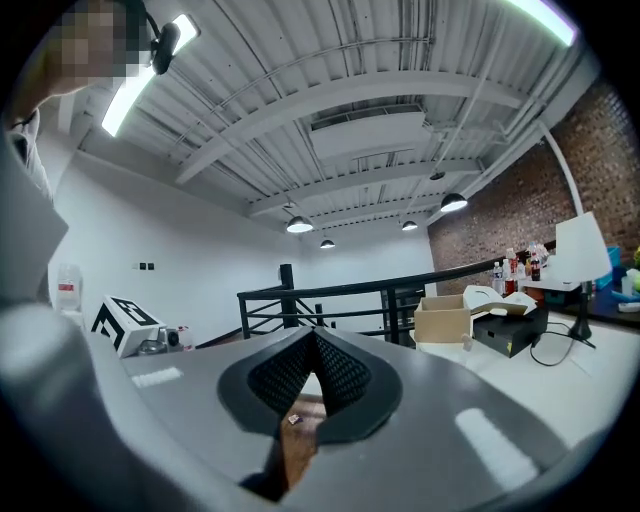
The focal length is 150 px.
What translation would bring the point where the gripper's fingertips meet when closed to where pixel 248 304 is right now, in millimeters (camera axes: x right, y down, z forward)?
(-1579, 1213, 3222)

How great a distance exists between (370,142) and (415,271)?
19.295 feet

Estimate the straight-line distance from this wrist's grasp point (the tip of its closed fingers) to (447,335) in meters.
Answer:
0.684

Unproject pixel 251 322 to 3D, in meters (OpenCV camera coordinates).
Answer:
(-1.527, 1.709, 3.286)

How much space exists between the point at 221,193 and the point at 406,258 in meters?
6.892

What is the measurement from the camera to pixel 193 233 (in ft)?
7.355

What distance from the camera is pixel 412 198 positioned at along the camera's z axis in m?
4.082

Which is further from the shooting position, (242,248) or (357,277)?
(357,277)

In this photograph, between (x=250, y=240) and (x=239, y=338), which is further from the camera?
(x=250, y=240)

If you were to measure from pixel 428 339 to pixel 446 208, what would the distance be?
300.1cm

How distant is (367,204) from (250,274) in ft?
13.647

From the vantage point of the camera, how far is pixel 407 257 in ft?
19.501

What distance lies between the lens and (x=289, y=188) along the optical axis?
10.976 feet

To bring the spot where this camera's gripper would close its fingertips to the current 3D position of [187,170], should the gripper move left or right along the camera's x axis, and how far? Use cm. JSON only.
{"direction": "left", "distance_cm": 189.1}

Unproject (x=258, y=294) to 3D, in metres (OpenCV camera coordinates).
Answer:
(-0.568, 0.433, 1.437)

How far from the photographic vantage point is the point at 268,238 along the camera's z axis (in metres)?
4.568

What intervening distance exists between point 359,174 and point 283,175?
1585 millimetres

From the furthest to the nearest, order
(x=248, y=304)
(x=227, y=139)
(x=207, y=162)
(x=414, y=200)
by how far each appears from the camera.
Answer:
(x=414, y=200)
(x=248, y=304)
(x=207, y=162)
(x=227, y=139)

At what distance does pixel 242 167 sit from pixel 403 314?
769.0 cm

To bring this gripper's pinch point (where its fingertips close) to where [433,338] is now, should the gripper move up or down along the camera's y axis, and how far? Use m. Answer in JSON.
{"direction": "down", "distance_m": 0.303}

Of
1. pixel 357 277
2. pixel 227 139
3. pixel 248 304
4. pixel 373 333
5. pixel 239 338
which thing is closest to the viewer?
pixel 373 333

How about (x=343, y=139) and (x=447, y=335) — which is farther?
(x=343, y=139)

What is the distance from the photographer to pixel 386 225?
632.2 cm

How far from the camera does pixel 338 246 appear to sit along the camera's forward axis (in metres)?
6.819

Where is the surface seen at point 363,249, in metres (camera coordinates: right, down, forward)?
(2.122, -0.081, 6.488)

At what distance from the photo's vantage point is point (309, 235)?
728.8 centimetres

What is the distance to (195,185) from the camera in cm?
226.0
